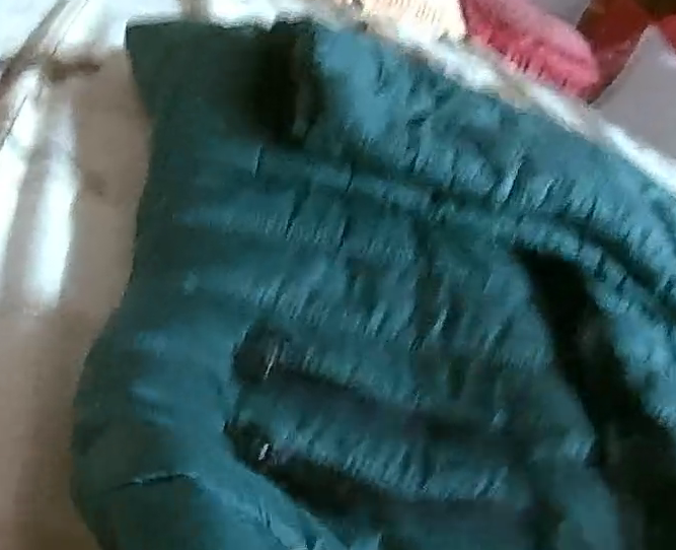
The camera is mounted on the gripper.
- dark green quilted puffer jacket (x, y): 453,365
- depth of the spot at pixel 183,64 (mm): 341
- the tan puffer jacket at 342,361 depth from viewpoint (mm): no tan puffer jacket in this image
